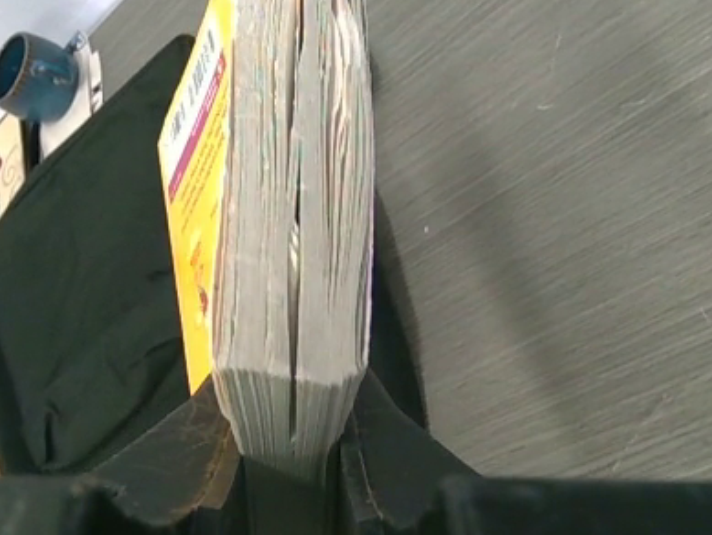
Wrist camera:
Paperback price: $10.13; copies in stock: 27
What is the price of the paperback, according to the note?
$10.13
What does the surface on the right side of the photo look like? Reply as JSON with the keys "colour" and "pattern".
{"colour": "grey", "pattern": "streaky wood grain"}
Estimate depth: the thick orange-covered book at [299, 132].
10.0 cm
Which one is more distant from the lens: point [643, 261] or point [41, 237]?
point [41, 237]
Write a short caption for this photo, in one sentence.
A gripper holds a thick, worn book above a dark cloth.
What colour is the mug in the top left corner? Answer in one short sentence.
The mug is blue.
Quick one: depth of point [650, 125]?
36.5 cm
